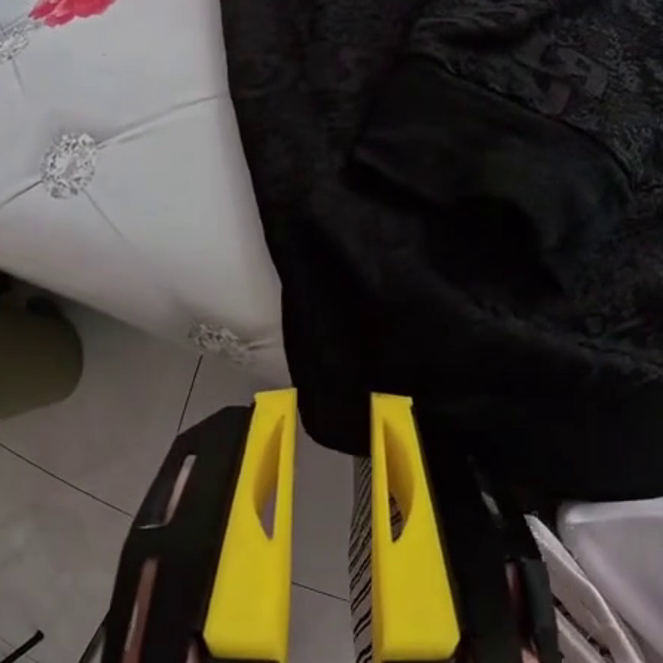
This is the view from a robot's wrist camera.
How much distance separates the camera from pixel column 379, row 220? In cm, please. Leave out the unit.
18.0
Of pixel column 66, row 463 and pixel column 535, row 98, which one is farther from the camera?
pixel column 66, row 463
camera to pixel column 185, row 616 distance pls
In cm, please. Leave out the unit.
5.7
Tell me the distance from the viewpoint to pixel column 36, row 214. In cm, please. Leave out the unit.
19.7
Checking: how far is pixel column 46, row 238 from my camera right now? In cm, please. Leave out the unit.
20.2
